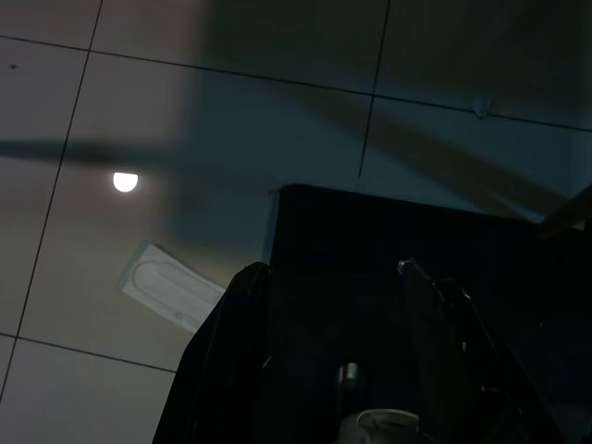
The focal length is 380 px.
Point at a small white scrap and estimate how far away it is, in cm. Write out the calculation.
Position in the image: (157, 279)
Opposite edges: (155, 311), (183, 266)
Size in pixels = √((183 − 155)² + (311 − 266)²) = 53 px
Physical size ≈ 9.7 cm
Distance from the camera = focal length × physical size / size in pixels = 380 × 9.7 / 53 = 69.5 cm
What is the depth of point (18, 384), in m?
0.69
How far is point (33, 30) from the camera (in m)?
0.79
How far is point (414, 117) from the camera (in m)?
0.73
